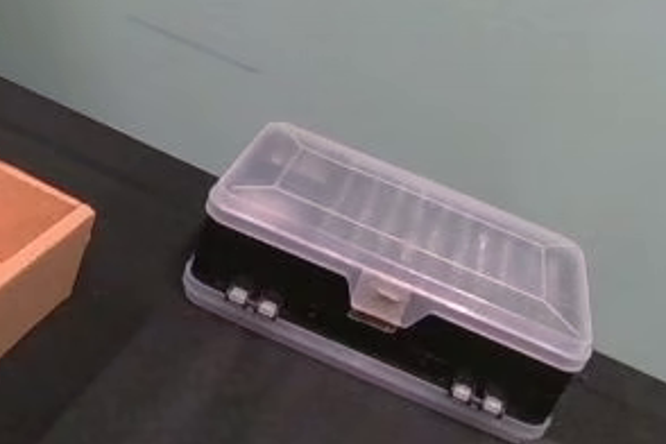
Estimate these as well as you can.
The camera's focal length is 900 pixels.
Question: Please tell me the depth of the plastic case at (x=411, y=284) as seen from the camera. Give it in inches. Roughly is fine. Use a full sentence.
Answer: Relative to the camera, the plastic case at (x=411, y=284) sits at a depth of 13 in.

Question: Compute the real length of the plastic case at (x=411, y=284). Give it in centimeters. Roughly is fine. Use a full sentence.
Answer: The physical length of the plastic case at (x=411, y=284) comes to roughly 15 cm.

